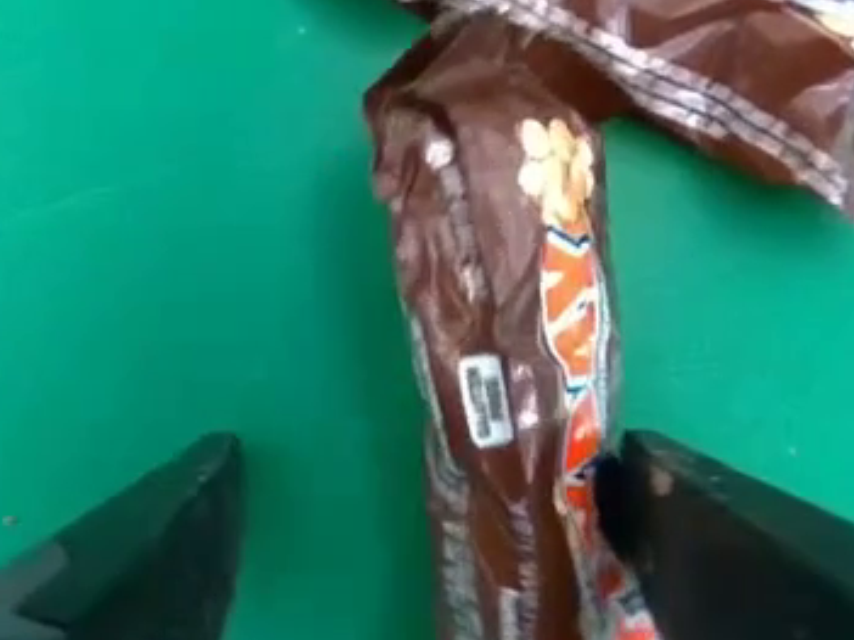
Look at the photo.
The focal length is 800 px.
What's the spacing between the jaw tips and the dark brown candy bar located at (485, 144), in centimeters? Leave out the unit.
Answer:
4.7
